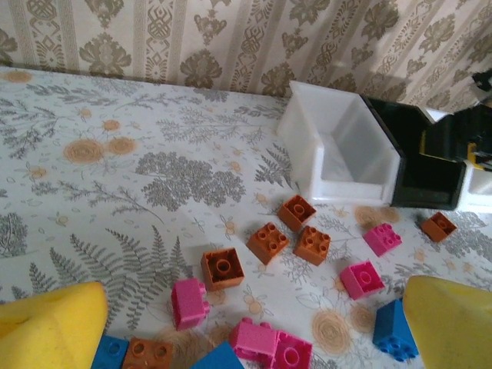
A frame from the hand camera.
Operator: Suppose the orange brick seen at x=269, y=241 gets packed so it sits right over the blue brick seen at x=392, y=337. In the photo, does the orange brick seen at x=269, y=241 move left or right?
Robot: right
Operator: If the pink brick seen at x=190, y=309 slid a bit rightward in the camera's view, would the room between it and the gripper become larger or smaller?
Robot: smaller
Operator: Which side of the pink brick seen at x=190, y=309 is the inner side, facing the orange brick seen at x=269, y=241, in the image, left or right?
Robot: right
